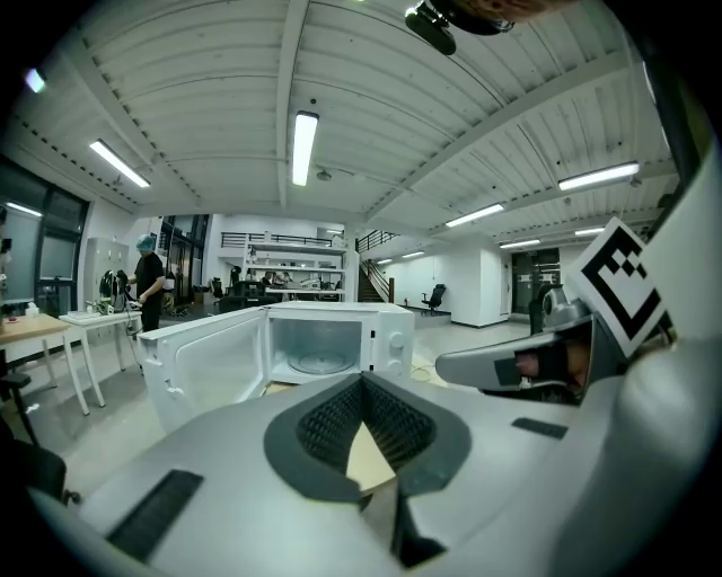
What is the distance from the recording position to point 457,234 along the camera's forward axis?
4.55 m

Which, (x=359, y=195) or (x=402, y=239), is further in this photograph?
(x=402, y=239)

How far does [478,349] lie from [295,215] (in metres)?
3.97

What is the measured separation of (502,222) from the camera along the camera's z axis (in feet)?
11.31

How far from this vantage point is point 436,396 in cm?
6.9

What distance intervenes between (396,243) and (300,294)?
364.3cm

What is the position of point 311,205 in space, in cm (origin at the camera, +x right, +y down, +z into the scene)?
(-107.6, -184.3, 345.8)

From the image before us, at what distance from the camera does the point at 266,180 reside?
2419 millimetres

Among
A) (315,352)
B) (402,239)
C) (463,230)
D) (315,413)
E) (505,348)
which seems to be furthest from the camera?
(402,239)

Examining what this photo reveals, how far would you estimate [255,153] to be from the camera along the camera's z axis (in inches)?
68.52

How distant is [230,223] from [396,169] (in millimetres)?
5331

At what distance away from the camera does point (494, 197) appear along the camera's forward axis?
263.4 cm

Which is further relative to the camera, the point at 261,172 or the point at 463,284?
the point at 463,284

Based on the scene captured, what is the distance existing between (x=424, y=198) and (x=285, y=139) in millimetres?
2593

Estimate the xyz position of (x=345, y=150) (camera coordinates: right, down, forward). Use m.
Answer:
(-0.203, -1.867, 1.914)

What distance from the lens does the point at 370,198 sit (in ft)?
10.59

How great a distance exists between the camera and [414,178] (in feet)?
7.79

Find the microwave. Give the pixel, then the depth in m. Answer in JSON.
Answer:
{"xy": [328, 337], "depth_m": 0.718}
